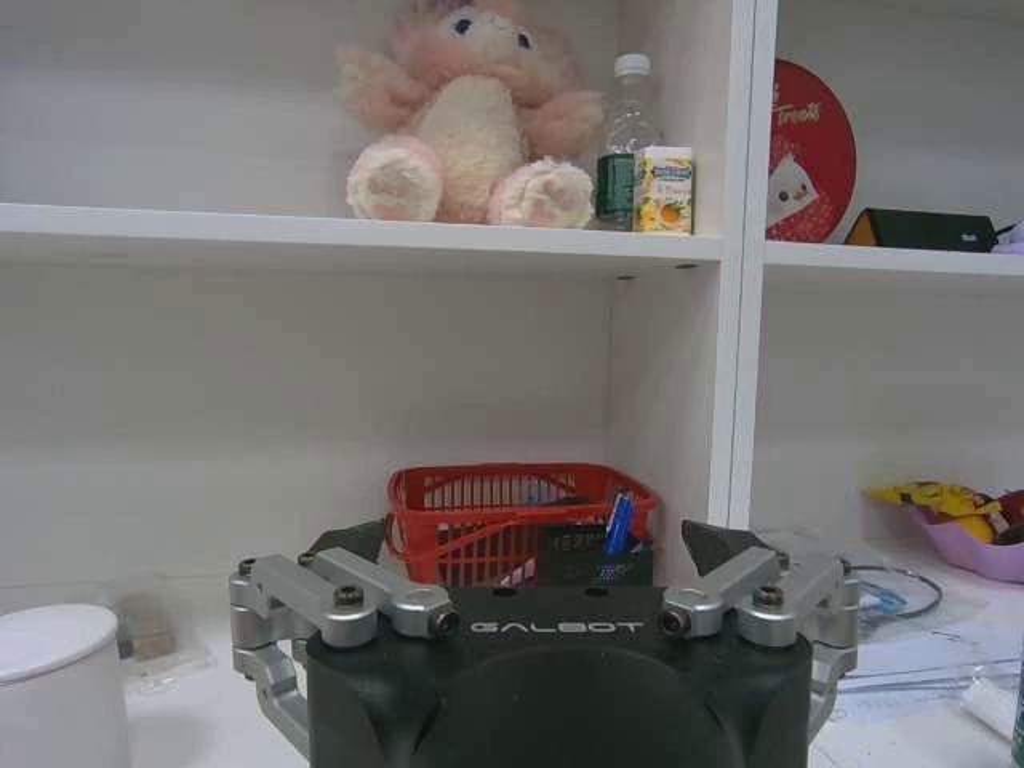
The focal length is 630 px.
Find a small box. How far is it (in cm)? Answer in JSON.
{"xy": [663, 180], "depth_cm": 52.3}
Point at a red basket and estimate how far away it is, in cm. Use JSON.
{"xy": [468, 520], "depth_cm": 52.6}
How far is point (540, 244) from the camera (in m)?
0.461
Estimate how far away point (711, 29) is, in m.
0.505
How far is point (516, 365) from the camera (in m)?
0.712
